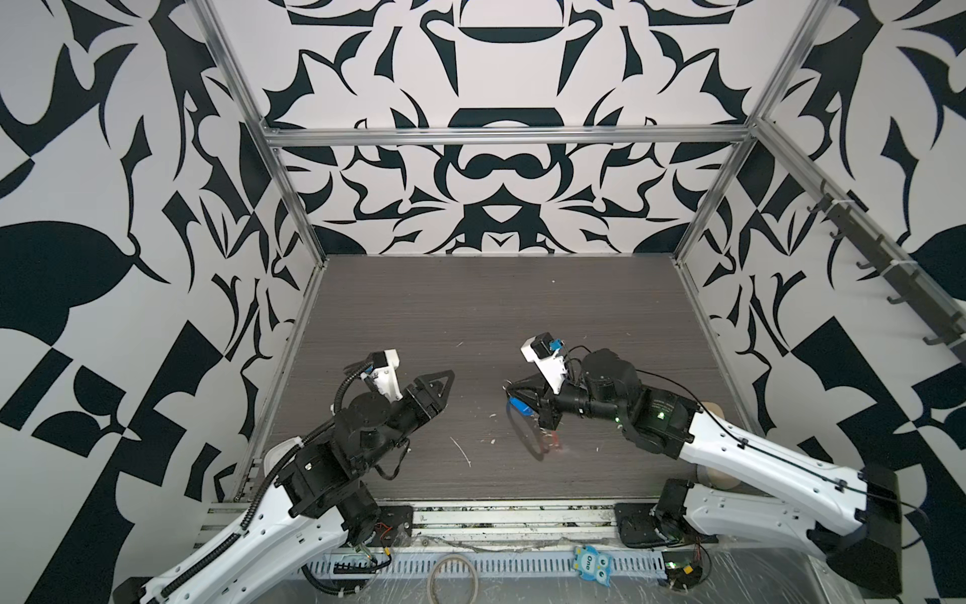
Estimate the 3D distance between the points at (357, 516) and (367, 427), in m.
0.261
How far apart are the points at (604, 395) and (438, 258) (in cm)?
81.0
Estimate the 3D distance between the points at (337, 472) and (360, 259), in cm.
83.6
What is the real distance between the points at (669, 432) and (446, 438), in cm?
51.0
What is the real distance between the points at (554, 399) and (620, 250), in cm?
81.8
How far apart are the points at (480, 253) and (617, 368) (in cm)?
81.7
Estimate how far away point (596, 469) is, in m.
0.822
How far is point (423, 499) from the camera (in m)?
0.790
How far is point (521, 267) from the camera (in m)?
1.264
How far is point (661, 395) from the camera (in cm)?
54.3
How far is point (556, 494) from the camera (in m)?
0.795
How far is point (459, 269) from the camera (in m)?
1.255
